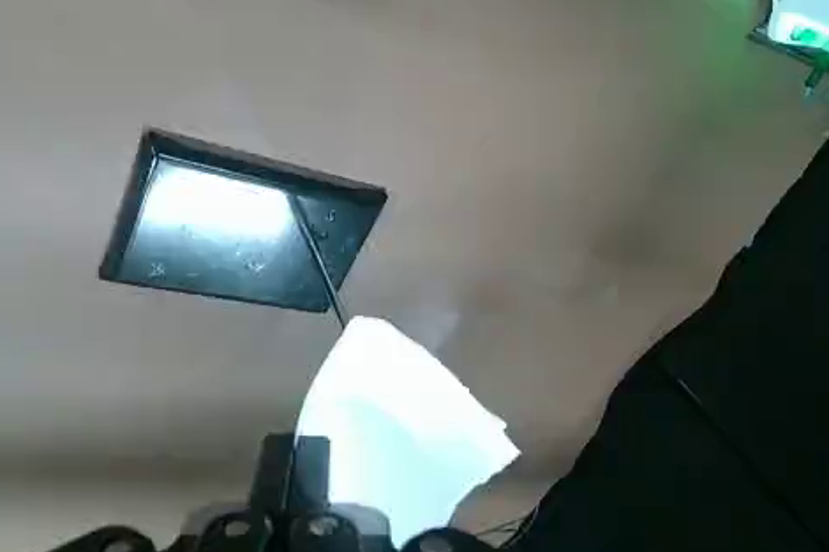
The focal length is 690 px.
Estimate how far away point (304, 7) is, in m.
0.475
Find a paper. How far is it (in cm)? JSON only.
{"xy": [415, 443], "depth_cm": 17.5}
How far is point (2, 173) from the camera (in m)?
0.476
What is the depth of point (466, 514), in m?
0.954
